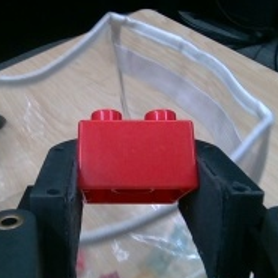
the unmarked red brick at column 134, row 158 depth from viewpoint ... 9.2 cm
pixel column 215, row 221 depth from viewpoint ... 8.0 cm
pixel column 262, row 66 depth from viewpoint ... 59.9 cm
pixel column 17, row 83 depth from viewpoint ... 25.2 cm
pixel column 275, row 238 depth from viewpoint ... 6.6 cm
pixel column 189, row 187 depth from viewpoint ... 9.1 cm
